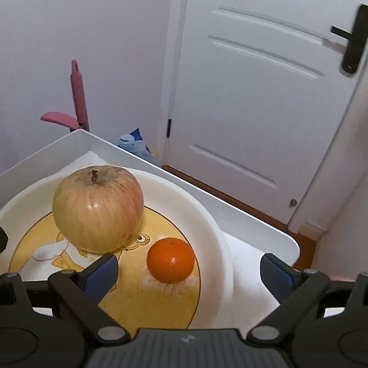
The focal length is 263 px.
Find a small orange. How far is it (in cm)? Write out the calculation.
Location: (170, 259)
Edges: (146, 260), (196, 260)
Size in the image = 196 − 146 = 50 px
Physical size ≈ 3.7 cm
Depth = focal length × physical size ÷ size in the image = 263 × 3.7 ÷ 50 = 19.5 cm
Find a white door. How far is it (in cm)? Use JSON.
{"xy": [261, 94], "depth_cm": 98.0}
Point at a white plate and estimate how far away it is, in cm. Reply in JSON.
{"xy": [212, 225], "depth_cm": 21.2}
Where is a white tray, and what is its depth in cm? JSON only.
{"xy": [268, 230], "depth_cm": 21.8}
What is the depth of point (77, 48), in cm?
67.2
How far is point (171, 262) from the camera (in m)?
0.18
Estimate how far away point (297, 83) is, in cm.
87.0
